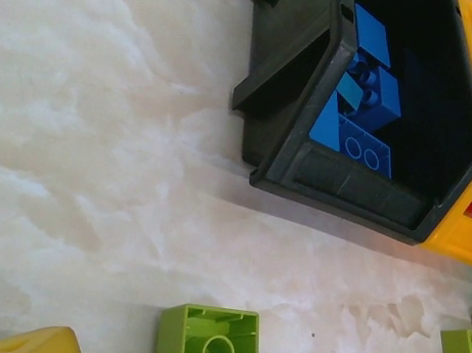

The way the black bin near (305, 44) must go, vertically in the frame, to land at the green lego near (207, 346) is down.
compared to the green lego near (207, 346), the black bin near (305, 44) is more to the right in this shot.
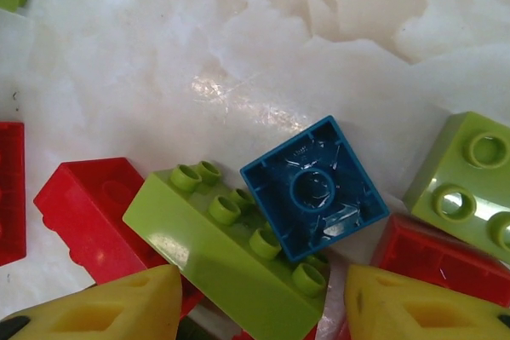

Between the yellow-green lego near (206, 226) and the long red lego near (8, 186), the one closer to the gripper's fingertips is the yellow-green lego.
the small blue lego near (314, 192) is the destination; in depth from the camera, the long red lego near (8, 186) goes closer
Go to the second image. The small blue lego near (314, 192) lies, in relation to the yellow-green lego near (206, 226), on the right side of it in the image.
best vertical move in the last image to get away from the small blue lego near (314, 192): down
